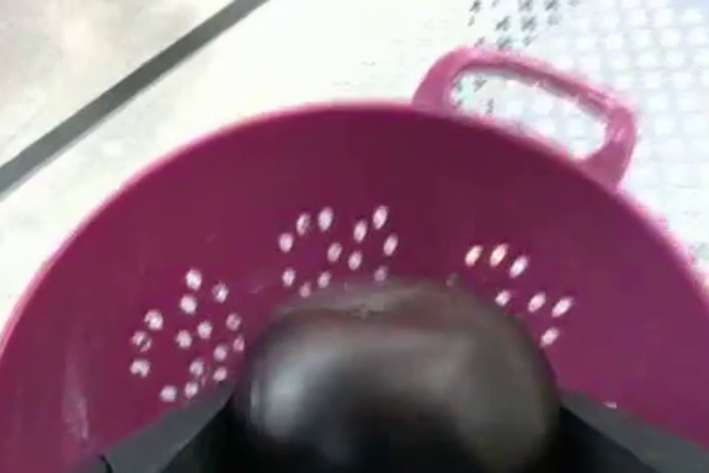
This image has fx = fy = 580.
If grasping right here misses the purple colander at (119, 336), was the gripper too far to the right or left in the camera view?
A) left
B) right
B
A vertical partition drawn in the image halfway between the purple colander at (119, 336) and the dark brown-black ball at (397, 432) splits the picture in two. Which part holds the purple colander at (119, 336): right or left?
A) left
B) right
A
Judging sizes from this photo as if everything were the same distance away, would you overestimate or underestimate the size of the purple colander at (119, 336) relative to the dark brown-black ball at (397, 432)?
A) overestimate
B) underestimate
B
